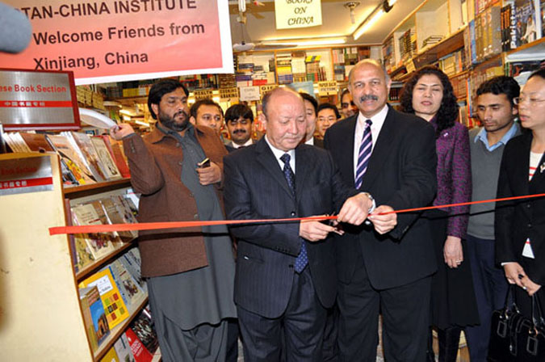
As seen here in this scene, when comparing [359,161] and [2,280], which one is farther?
[359,161]

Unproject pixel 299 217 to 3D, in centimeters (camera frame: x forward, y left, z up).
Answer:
(183, -13, -18)

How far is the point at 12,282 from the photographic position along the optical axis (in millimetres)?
1501

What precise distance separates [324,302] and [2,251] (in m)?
1.46

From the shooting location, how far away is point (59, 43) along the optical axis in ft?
5.77

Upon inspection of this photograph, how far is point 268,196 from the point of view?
1.82 m

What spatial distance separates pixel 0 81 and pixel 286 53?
302 inches

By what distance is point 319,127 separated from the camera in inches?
149

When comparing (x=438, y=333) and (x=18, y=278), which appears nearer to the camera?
(x=18, y=278)

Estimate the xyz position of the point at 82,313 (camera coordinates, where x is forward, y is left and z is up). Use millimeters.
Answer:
(1595, 835, -584)

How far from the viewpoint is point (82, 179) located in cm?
209

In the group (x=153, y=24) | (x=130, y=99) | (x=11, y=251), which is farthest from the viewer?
(x=130, y=99)

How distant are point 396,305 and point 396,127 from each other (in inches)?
38.4

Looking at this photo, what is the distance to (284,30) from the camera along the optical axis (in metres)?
7.76

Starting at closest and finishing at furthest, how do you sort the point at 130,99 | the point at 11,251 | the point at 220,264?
the point at 11,251 < the point at 220,264 < the point at 130,99

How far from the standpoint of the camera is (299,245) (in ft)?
5.78

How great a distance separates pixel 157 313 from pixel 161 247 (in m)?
0.46

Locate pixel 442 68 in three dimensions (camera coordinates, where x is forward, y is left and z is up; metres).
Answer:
(5.20, -2.44, 1.62)

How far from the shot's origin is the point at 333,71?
29.5 feet

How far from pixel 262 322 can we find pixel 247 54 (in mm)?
7913

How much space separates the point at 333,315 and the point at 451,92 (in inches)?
72.8

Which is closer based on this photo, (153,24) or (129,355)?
(153,24)

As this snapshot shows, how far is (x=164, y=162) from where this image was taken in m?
2.21
